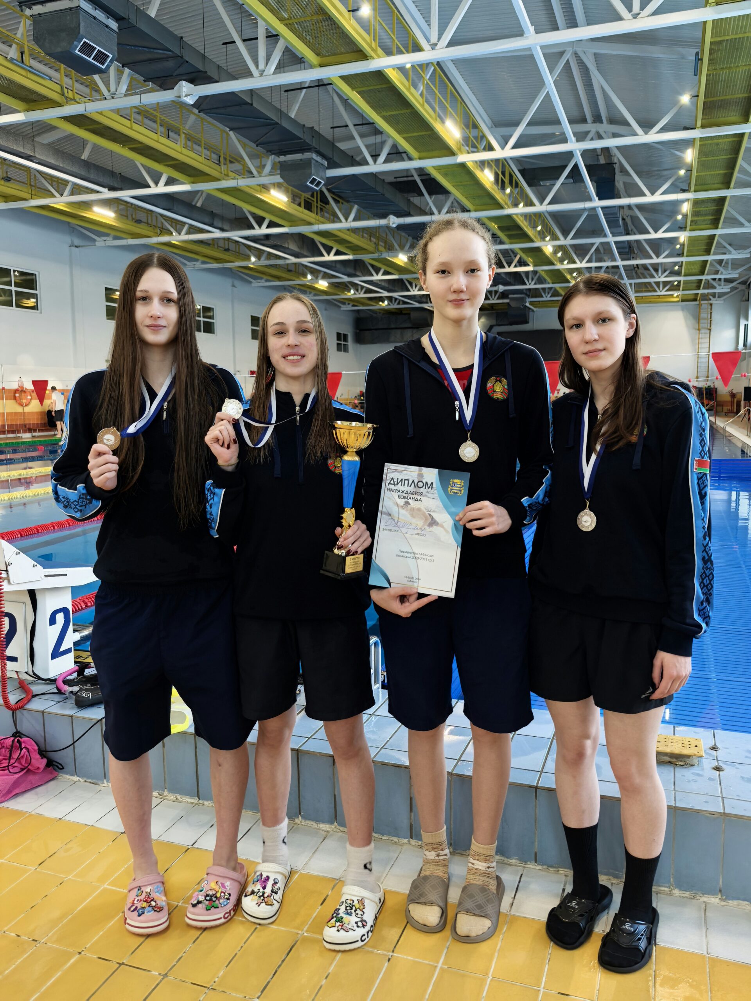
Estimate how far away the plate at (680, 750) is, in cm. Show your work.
Opposite edges: (656, 748), (703, 753)
Physical size ≈ 15.5 cm
Size in pixels = √((703 − 656)² + (753 − 748)²) = 47 px
Focal length ≈ 780 px
Depth = focal length × physical size / size in pixels = 780 × 15.5 / 47 = 257.2 cm
